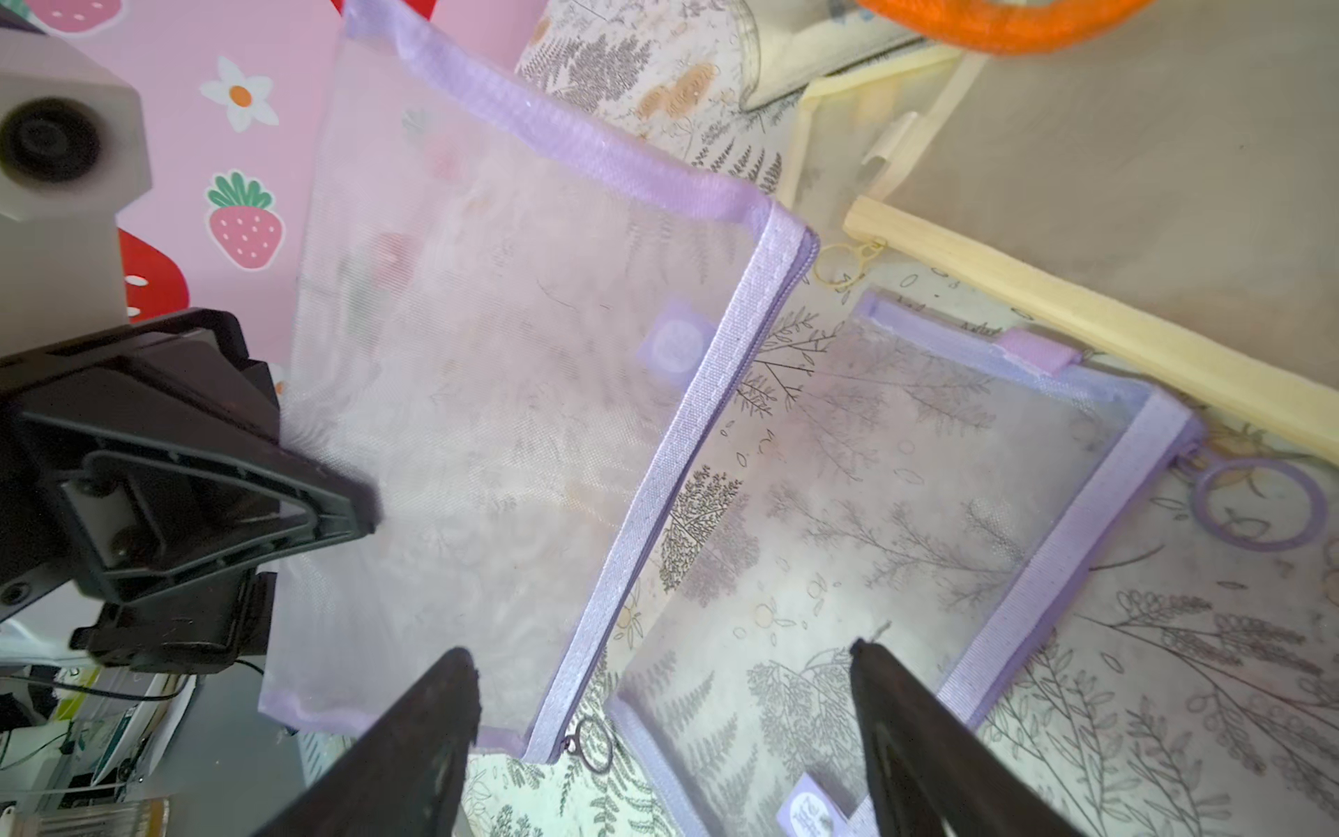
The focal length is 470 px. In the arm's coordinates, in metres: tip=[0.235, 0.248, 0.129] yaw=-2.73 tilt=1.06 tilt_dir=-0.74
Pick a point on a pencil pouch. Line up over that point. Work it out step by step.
Pencil pouch: at (492, 405)
Spot straight below the gripper: (845, 671)
Gap right in the image ~ -0.038 m
Gap up in the image ~ 0.059 m
Image right, in the arm's axes = (cos(yaw), sin(yaw)) = (cos(-2.73), sin(-2.73)) = (-0.916, -0.400)
Image up, in the arm's axes = (-sin(yaw), cos(yaw)) = (0.400, -0.916)
Move = gap right * image right + gap up * image up = -0.038 * (-0.916, -0.400) + 0.059 * (0.400, -0.916) = (0.058, -0.039) m
New position = tip + move = (0.235, 0.248) + (0.058, -0.039) = (0.293, 0.209) m
Distance to move = sqrt(0.058**2 + (-0.039)**2) = 0.070 m
Lined up to begin with (within 0.02 m)? 0.070 >= 0.02, so no
